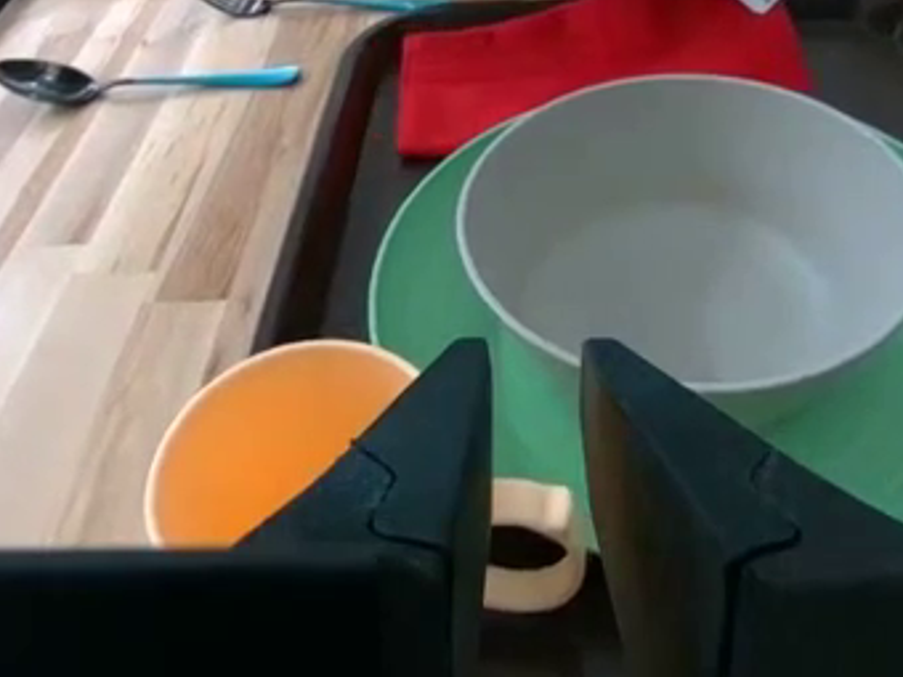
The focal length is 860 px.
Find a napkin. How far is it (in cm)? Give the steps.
Position in the image: (482, 73)
Edge pixels: (399, 91), (791, 19)
Size in pixels = sqrt((791 - 399)^2 + (91 - 19)^2) = 399 px
Real size: about 23.6 cm
Depth = focal length * real size / size in pixels = 860 * 23.6 / 399 = 50.9 cm
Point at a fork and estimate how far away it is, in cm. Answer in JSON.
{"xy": [235, 3], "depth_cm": 63.5}
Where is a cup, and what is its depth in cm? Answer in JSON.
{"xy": [269, 423], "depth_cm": 26.5}
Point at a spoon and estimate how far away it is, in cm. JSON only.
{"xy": [46, 80], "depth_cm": 55.5}
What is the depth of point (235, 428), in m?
0.259
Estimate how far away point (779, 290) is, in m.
0.358
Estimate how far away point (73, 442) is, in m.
0.361
